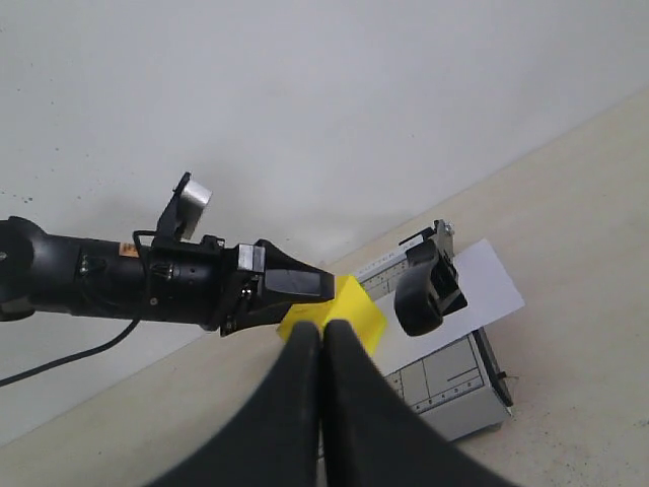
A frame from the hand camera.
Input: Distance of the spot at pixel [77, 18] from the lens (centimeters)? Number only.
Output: 58.0
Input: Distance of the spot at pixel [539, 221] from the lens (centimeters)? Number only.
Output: 50.6
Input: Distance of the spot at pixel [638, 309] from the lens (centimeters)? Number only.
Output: 35.7
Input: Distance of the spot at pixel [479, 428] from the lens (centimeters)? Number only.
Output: 34.9
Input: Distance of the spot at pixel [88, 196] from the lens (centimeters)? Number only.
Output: 68.1
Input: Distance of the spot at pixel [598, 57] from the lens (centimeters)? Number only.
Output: 57.3
